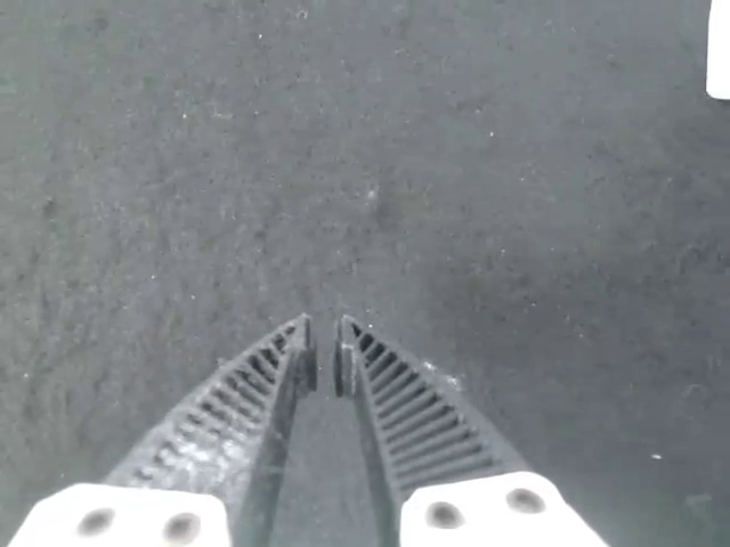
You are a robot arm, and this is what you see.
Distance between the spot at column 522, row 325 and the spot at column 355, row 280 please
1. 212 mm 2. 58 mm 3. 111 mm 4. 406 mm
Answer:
2. 58 mm
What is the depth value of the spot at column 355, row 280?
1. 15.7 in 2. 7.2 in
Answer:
2. 7.2 in
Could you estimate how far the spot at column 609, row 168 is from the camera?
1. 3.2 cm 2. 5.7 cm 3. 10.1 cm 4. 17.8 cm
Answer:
4. 17.8 cm
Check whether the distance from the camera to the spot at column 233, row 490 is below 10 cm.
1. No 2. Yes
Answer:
2. Yes
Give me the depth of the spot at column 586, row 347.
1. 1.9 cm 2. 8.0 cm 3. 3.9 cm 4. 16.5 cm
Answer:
4. 16.5 cm
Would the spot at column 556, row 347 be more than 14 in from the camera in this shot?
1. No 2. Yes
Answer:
1. No
